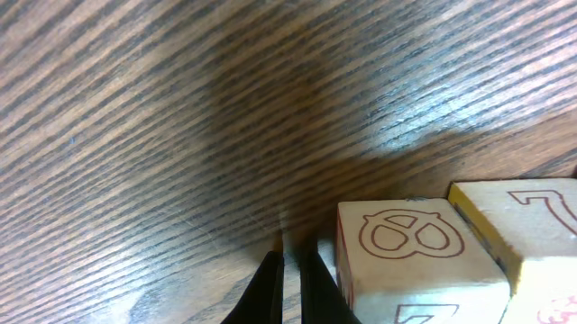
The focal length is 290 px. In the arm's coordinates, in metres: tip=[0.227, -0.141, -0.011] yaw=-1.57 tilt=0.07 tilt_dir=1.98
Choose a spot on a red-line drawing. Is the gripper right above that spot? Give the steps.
Red-line drawing: pixel (388, 219)
Where the gripper would land: (287, 262)
Gap right in the picture ≈ 0.027 m
Gap up in the picture ≈ 0.026 m
Picture right, in the arm's axes = (cos(yaw), sin(yaw)) = (cos(-1.57), sin(-1.57)) = (0.001, -1.000)
Picture up, in the arm's axes = (-sin(yaw), cos(yaw)) = (1.000, 0.001)
Move = gap right × picture right + gap up × picture up = 0.027 × (0.001, -1.000) + 0.026 × (1.000, 0.001) = (0.026, -0.027) m
Target = tip + move = (0.227, -0.141) + (0.026, -0.027) = (0.253, -0.168) m
Length of the move = √(0.026² + (-0.027)²) = 0.037 m
Lined up (within 0.02 m)? 0.037 ≥ 0.02, so no
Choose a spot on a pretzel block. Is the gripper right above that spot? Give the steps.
Pretzel block: pixel (419, 275)
Where the gripper would land: (287, 262)
Gap right in the picture ≈ 0.029 m
Gap up in the picture ≈ 0.026 m (measured parallel to the ground, though from here the point appears below the landing spot)
Picture right, in the arm's axes = (cos(yaw), sin(yaw)) = (cos(-1.57), sin(-1.57)) = (0.001, -1.000)
Picture up, in the arm's axes = (-sin(yaw), cos(yaw)) = (1.000, 0.001)
Move = gap right × picture right + gap up × picture up = 0.029 × (0.001, -1.000) + 0.026 × (1.000, 0.001) = (0.026, -0.029) m
Target = tip + move = (0.227, -0.141) + (0.026, -0.029) = (0.253, -0.170) m
Length of the move = √(0.026² + (-0.029)²) = 0.039 m
Lined up (within 0.02 m)? 0.039 ≥ 0.02, so no
